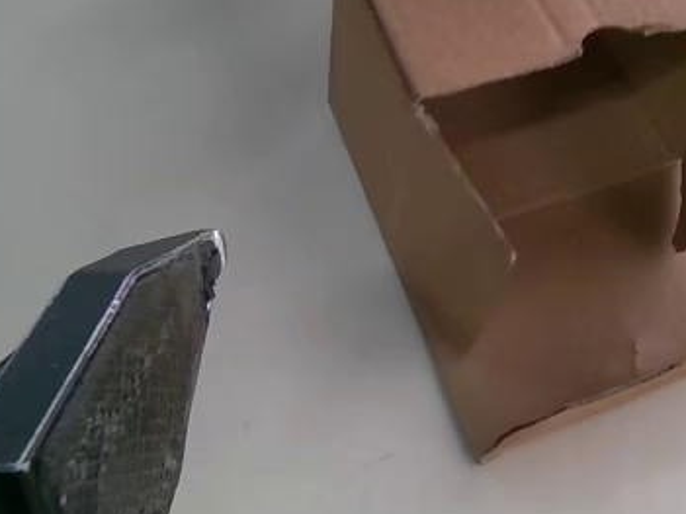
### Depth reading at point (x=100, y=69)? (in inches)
11.0 in

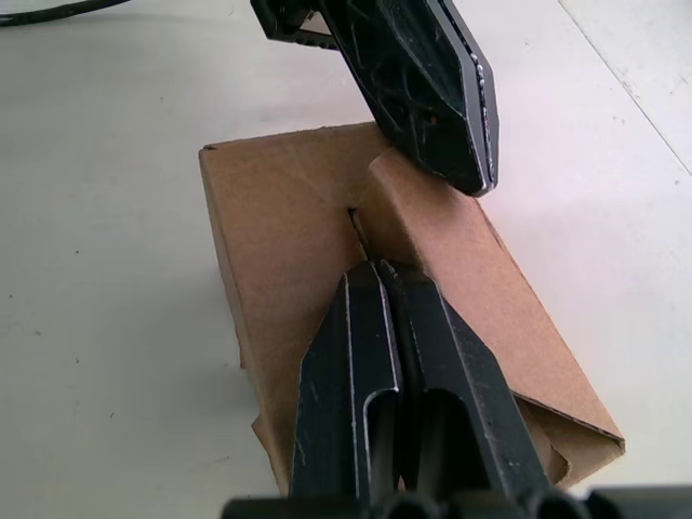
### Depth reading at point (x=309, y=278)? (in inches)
3.9 in

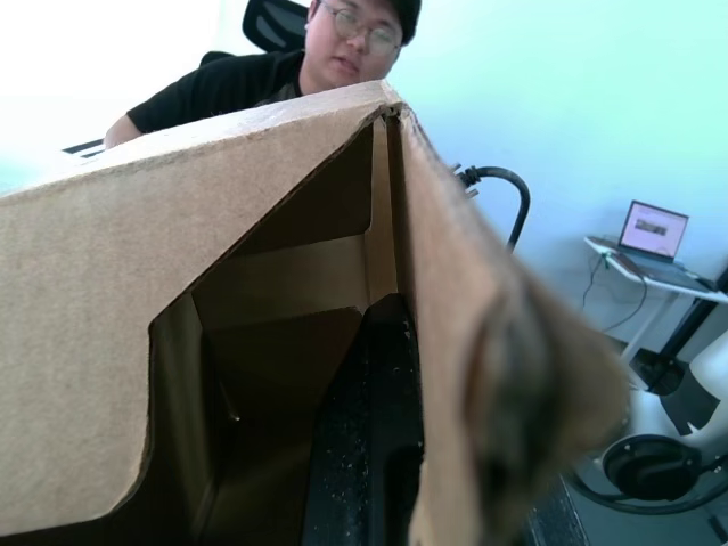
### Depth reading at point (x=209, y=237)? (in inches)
2.2 in

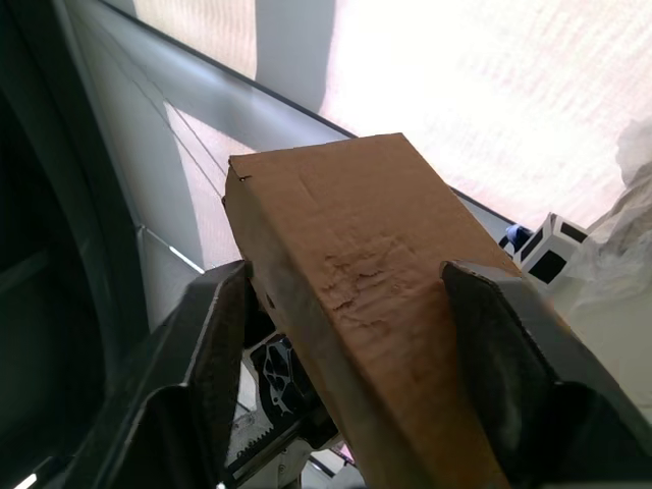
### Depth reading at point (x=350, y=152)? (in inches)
5.0 in

